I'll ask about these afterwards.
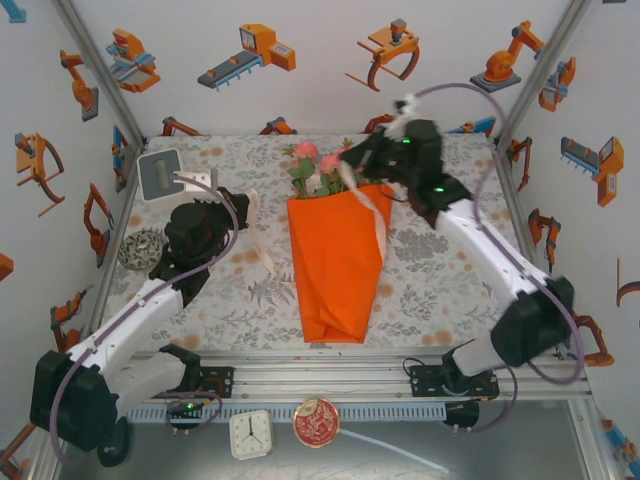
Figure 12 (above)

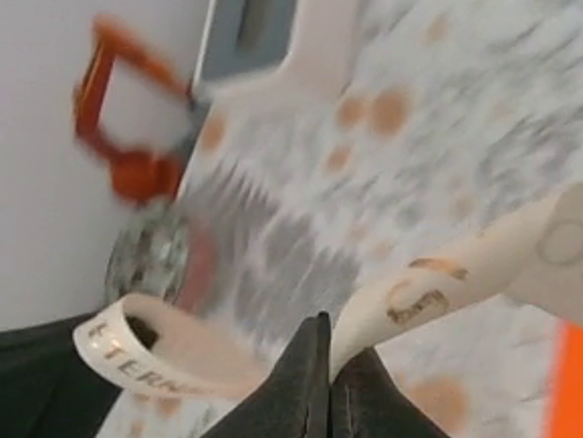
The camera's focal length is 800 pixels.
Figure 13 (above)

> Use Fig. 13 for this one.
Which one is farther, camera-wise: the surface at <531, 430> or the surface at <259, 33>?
surface at <259, 33>
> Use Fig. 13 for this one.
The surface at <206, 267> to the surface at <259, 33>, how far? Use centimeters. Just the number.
19.7
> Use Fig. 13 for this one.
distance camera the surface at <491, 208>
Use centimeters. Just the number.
49.4
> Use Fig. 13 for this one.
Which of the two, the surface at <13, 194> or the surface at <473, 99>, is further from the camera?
surface at <13, 194>
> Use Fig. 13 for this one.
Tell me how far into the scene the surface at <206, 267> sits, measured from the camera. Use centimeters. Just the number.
67.4
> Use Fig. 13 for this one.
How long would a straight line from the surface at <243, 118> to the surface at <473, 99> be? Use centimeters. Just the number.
25.1
